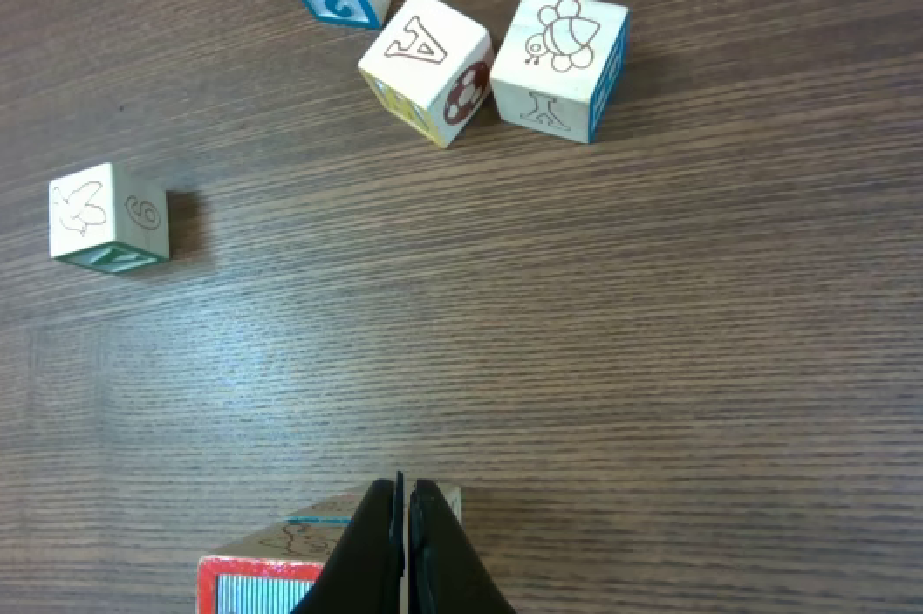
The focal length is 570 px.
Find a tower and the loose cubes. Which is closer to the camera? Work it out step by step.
Tower: pixel (262, 588), depth: about 9.6 cm
Loose cubes: pixel (424, 65), depth: about 17.1 cm
Comparison: 9.6 < 17.1
Answer: tower
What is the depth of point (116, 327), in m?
0.227
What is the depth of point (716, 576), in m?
0.154
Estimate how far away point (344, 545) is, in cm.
6.9
